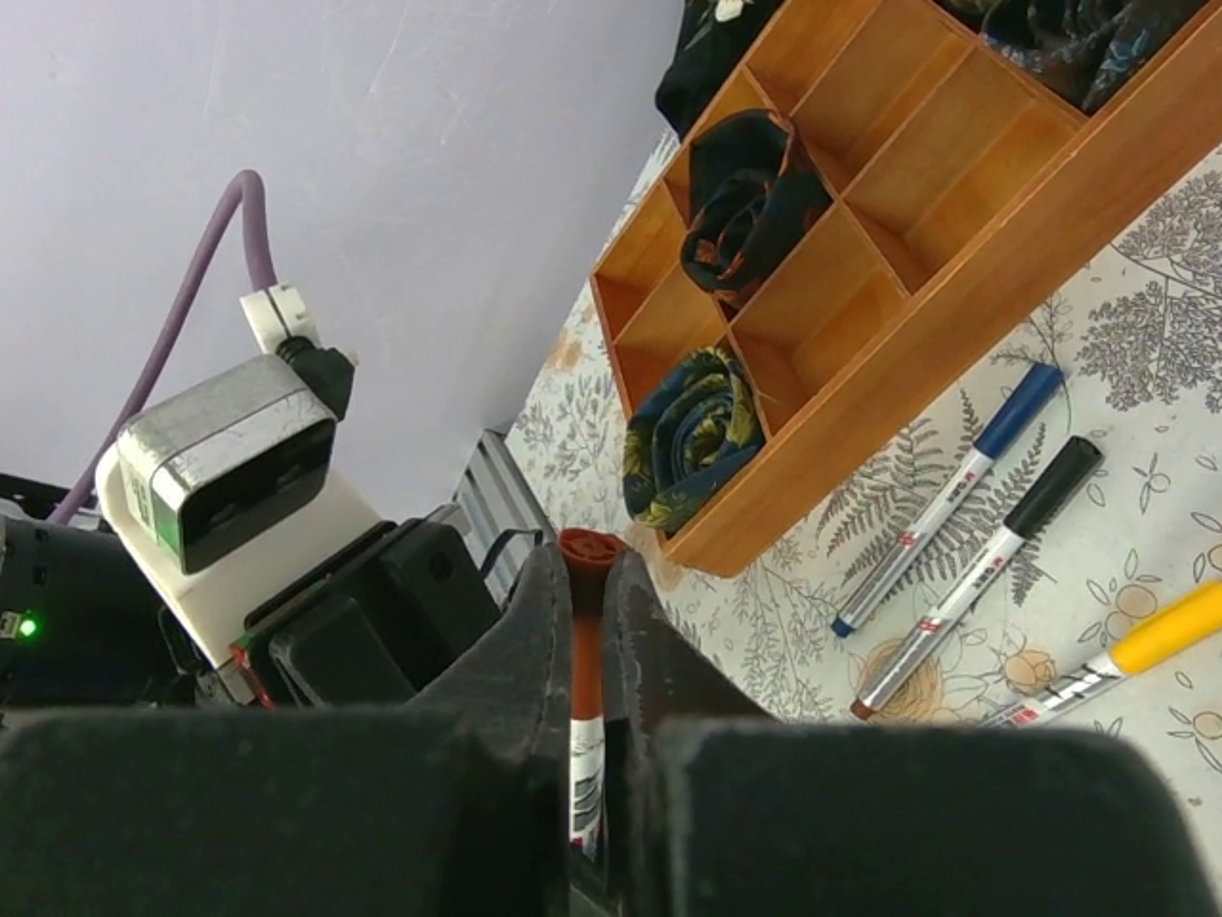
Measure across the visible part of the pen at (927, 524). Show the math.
Real span ~ 14.1 cm
Endpoints: (839, 637), (1052, 367)
Span in the image = sqrt((1052 - 839)**2 + (637 - 367)**2) = 344 px
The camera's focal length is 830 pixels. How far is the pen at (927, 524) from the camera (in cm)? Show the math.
Distance from the camera = focal length * real span / span in the image = 830 * 14.1 / 344 = 34.0 cm
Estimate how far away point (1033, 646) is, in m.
0.299
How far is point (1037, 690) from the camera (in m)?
0.294
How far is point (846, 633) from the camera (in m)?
0.365
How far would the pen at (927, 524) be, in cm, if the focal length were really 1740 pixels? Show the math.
Distance from the camera = focal length * real span / span in the image = 1740 * 14.1 / 344 = 71.3 cm
